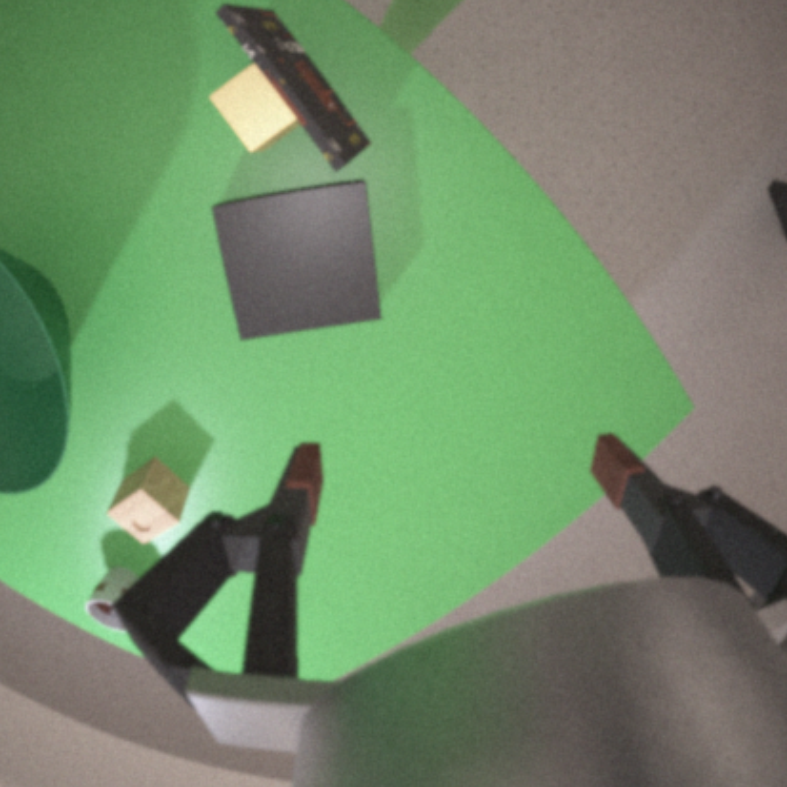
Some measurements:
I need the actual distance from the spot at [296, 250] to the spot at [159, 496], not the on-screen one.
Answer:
roughly 266 millimetres
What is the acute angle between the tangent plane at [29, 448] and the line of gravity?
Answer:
roughly 27°
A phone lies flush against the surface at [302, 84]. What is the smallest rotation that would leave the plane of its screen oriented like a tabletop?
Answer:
roughly 68°
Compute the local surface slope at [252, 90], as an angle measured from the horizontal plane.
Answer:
roughly 0°
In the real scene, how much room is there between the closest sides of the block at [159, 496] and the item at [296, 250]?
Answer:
roughly 176 millimetres
